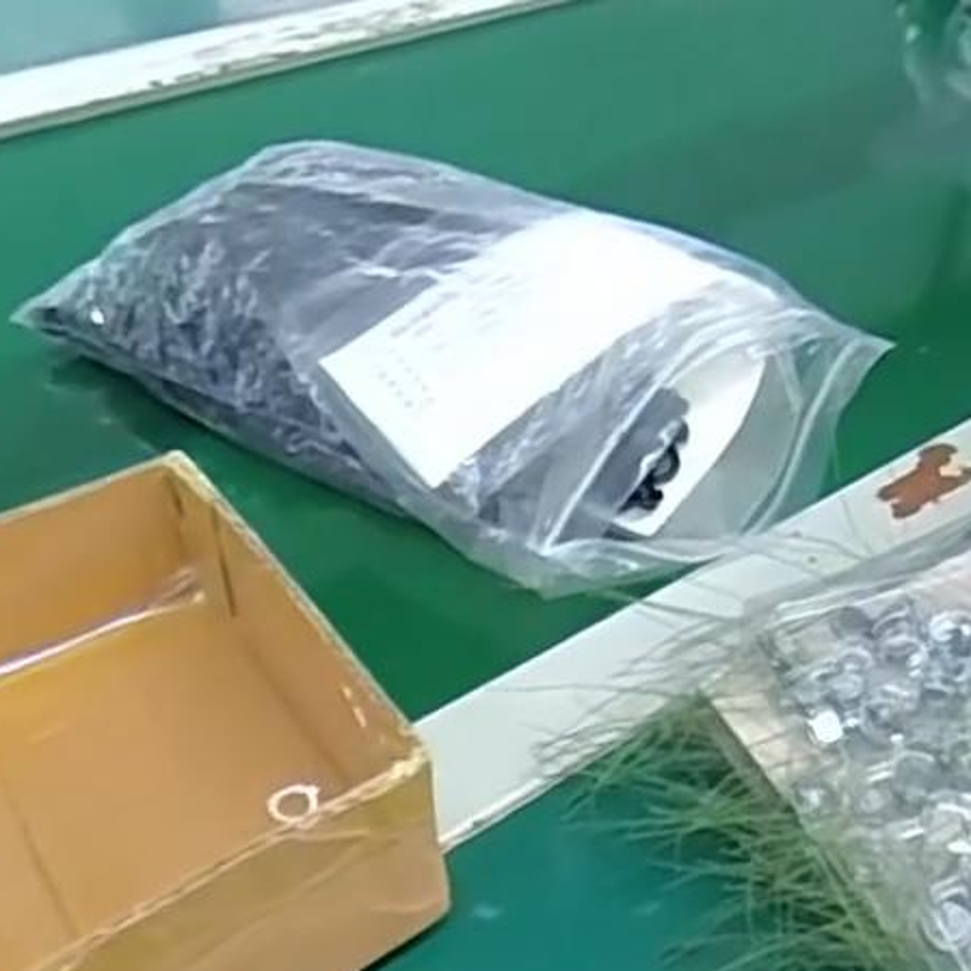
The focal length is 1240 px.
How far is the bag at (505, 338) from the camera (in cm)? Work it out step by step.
Edges: (173, 200), (798, 509)
True size ≈ 26.3 cm
Size in pixels = √((798 − 173)² + (509 − 200)²) = 697 px
Distance from the camera = focal length × true size ÷ size in pixels = 1240 × 26.3 ÷ 697 = 46.8 cm
